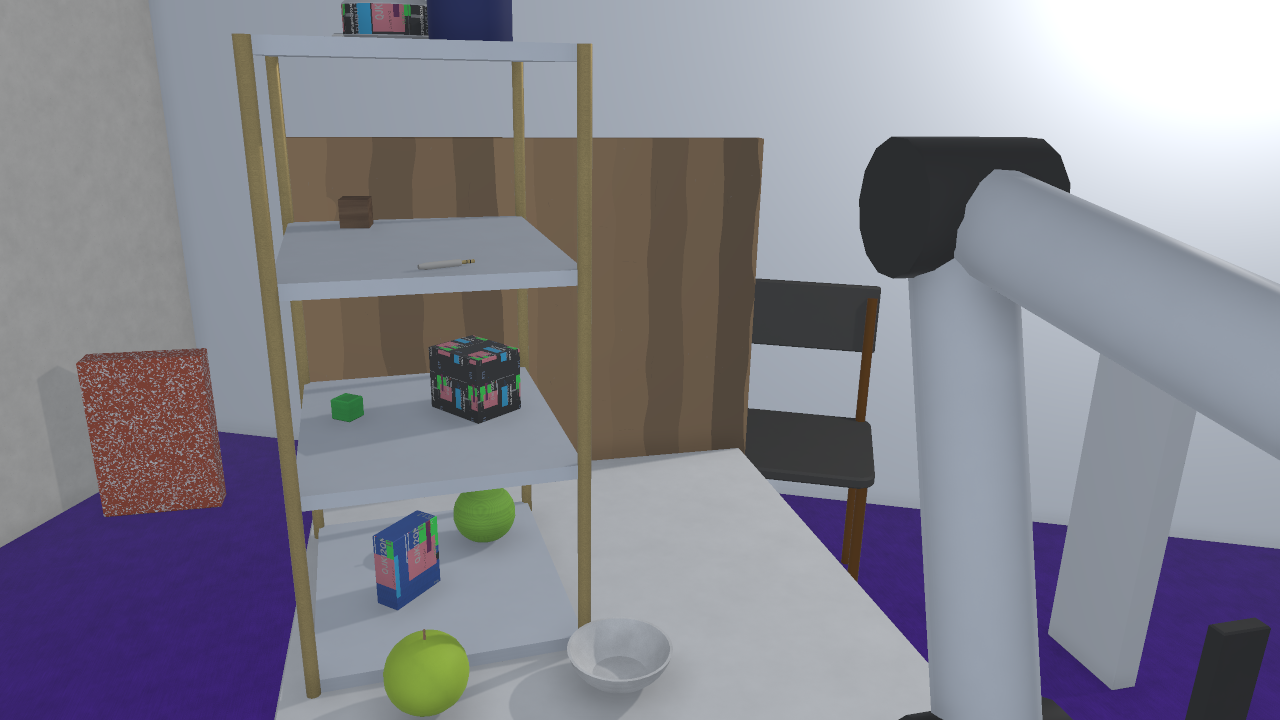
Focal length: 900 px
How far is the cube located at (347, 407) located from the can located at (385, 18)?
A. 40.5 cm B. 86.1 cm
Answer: A
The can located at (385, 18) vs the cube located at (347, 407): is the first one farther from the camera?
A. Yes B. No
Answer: B
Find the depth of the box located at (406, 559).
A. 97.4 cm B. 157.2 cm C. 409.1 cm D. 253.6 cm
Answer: A
